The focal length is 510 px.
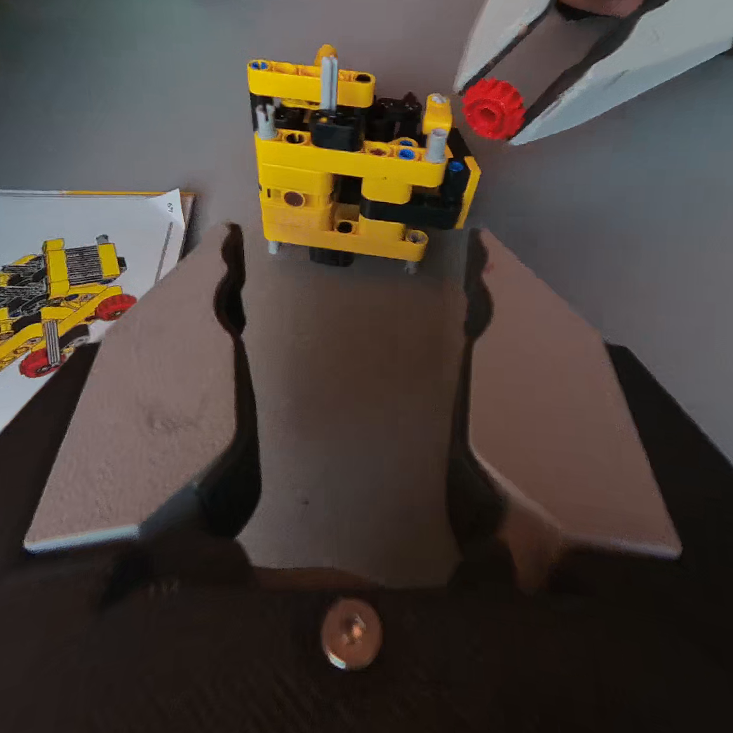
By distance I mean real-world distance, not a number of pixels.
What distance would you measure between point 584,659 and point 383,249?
0.128 meters

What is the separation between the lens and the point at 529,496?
0.071 metres

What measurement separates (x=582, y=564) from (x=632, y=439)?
2.2 cm

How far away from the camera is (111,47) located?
8.16 inches

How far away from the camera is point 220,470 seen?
0.239ft

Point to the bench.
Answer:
[605,326]

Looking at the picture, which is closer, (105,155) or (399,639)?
(399,639)

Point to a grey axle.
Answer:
(436, 142)

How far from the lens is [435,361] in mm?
177

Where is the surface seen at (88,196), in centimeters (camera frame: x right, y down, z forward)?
(-10.6, -6.6, 18.4)

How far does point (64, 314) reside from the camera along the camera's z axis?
0.162 meters

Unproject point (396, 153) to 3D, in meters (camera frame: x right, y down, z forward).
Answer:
(0.009, -0.061, 0.136)

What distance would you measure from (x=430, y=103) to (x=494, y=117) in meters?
0.018

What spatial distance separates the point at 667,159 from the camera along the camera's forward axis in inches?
8.21

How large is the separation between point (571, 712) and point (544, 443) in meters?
0.033

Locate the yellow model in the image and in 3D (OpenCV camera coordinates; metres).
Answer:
(357, 162), at (-0.002, -0.058, 0.135)

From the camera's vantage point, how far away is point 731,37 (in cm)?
12.6

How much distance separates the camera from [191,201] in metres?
0.186
